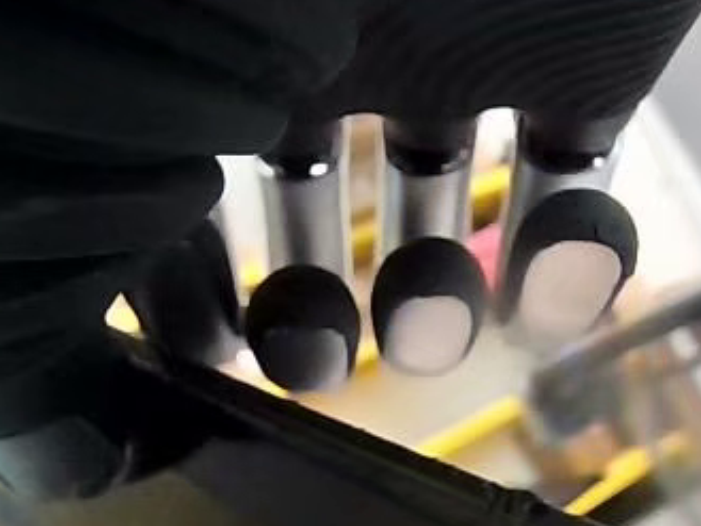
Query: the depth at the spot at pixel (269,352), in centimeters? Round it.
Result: 12 cm
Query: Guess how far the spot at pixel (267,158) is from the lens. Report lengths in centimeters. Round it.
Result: 12 cm
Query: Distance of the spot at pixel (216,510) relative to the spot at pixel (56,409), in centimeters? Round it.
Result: 3 cm
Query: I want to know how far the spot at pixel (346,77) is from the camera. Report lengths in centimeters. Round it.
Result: 10 cm
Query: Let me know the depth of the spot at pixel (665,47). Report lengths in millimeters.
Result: 112 mm
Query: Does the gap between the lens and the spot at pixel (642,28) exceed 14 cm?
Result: no
